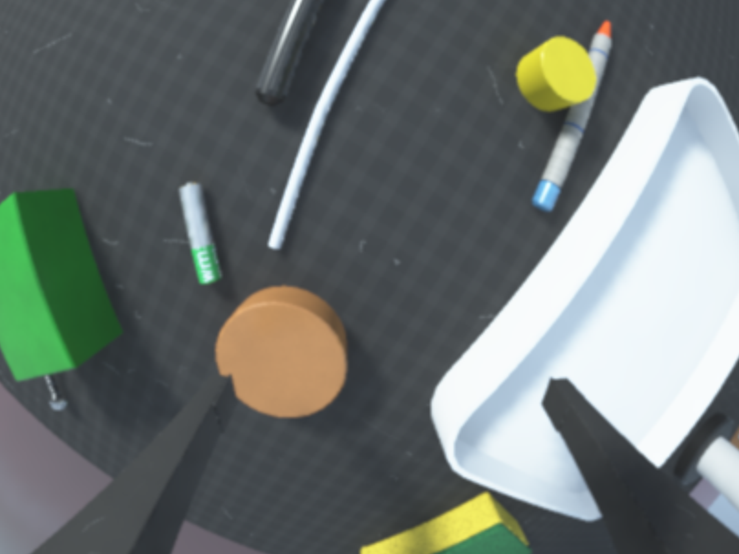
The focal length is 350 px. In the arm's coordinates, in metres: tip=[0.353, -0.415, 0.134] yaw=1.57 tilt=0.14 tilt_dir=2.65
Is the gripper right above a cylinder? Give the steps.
Cylinder: at (284, 351)
Where the gripper would land: (379, 331)
Gap right in the picture ≈ -0.042 m
Gap up in the picture ≈ 0.000 m
Picture right, in the arm's axes = (cos(yaw), sin(yaw)) = (cos(1.57), sin(1.57)) = (0.001, 1.000)
Picture up, in the arm's axes = (-sin(yaw), cos(yaw)) = (-1.000, 0.001)
Move = gap right × picture right + gap up × picture up = -0.042 × (0.001, 1.000) + 0.000 × (-1.000, 0.001) = (0.000, -0.042) m
New position = tip + move = (0.353, -0.415) + (0.000, -0.042) = (0.353, -0.457) m
Distance to move = √(0.000² + (-0.042)²) = 0.042 m
Lined up (within 0.02 m)? 0.042 ≥ 0.02, so no
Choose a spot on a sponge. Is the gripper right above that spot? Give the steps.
Sponge: at (445, 551)
Where the gripper would land: (379, 331)
Gap right in the picture ≈ 0.046 m
Gap up in the picture ≈ -0.153 m
Picture right, in the arm's axes = (cos(yaw), sin(yaw)) = (cos(1.57), sin(1.57)) = (0.001, 1.000)
Picture up, in the arm's axes = (-sin(yaw), cos(yaw)) = (-1.000, 0.001)
Move = gap right × picture right + gap up × picture up = 0.046 × (0.001, 1.000) + (-0.153) × (-1.000, 0.001) = (0.153, 0.046) m
New position = tip + move = (0.353, -0.415) + (0.153, 0.046) = (0.506, -0.369) m
Distance to move = √(0.153² + 0.046²) = 0.160 m
Lined up (within 0.02 m)? 0.160 ≥ 0.02, so no
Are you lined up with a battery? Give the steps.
Battery: at (200, 233)
Where the gripper would land: (379, 331)
Gap right in the picture ≈ -0.080 m
Gap up in the picture ≈ 0.048 m
Picture right, in the arm's axes = (cos(yaw), sin(yaw)) = (cos(1.57), sin(1.57)) = (0.001, 1.000)
Picture up, in the arm's axes = (-sin(yaw), cos(yaw)) = (-1.000, 0.001)
Move = gap right × picture right + gap up × picture up = -0.080 × (0.001, 1.000) + 0.048 × (-1.000, 0.001) = (-0.048, -0.080) m
New position = tip + move = (0.353, -0.415) + (-0.048, -0.080) = (0.305, -0.495) m
Distance to move = √((-0.048)² + (-0.080)²) = 0.093 m
Lined up (within 0.02 m)? 0.093 ≥ 0.02, so no
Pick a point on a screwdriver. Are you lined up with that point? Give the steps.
Screwdriver: at (299, 22)
Where the gripper would land: (379, 331)
Gap right in the picture ≈ -0.039 m
Gap up in the picture ≈ 0.138 m
Picture right, in the arm's axes = (cos(yaw), sin(yaw)) = (cos(1.57), sin(1.57)) = (0.001, 1.000)
Picture up, in the arm's axes = (-sin(yaw), cos(yaw)) = (-1.000, 0.001)
Move = gap right × picture right + gap up × picture up = -0.039 × (0.001, 1.000) + 0.138 × (-1.000, 0.001) = (-0.138, -0.039) m
New position = tip + move = (0.353, -0.415) + (-0.138, -0.039) = (0.215, -0.454) m
Distance to move = √((-0.138)² + (-0.039)²) = 0.143 m
Lined up (within 0.02 m)? 0.143 ≥ 0.02, so no
